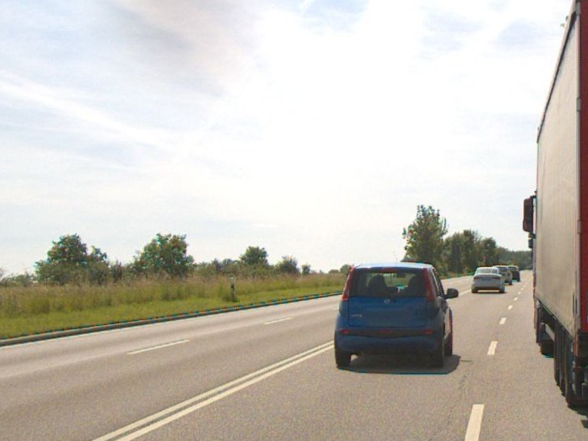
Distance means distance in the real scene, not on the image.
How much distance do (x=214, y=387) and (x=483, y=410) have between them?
426cm

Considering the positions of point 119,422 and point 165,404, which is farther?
point 165,404

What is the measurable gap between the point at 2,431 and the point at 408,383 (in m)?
6.13

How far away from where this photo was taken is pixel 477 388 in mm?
16022

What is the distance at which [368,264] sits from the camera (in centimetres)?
1880

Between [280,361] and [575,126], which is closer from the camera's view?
[575,126]

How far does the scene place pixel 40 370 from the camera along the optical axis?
19936 millimetres

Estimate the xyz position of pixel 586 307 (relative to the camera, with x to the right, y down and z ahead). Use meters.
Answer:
(2.48, 0.70, 10.75)

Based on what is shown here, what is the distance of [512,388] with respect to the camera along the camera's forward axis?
627 inches

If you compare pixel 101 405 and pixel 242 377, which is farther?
pixel 242 377

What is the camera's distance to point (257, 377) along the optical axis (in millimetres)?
17743

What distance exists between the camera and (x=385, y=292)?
1869cm

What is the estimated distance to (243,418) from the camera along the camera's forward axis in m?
13.1

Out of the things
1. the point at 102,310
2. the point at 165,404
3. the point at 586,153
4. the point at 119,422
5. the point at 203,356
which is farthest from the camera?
the point at 102,310

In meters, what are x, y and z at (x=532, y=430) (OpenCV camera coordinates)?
(2.25, 1.89, 11.94)

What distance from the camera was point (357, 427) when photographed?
40.5 feet

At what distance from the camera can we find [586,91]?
1070 centimetres

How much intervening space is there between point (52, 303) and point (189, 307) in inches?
333

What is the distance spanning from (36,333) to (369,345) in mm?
12093

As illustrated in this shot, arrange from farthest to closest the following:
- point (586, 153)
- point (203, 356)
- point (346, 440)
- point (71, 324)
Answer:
point (71, 324), point (203, 356), point (346, 440), point (586, 153)

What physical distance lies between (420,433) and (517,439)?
996mm

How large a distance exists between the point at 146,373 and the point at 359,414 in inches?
243

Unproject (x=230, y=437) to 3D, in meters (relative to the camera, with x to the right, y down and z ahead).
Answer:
(-0.58, 1.89, 11.80)
